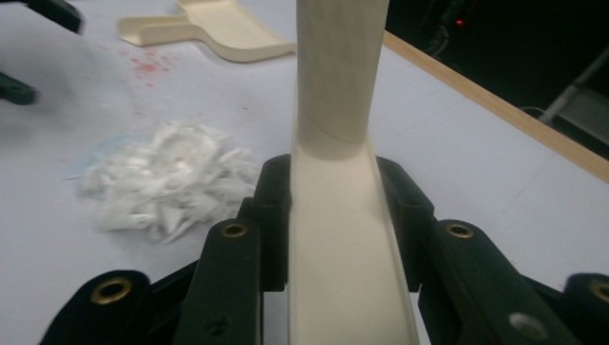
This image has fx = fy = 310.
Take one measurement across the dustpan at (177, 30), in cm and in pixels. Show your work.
Real span ≈ 18.5 cm
Endpoints: (119, 30), (270, 30)
Span in pixels = 270 − 119 = 151 px
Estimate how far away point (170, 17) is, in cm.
37.0
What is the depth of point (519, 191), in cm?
30.0
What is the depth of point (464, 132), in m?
0.353
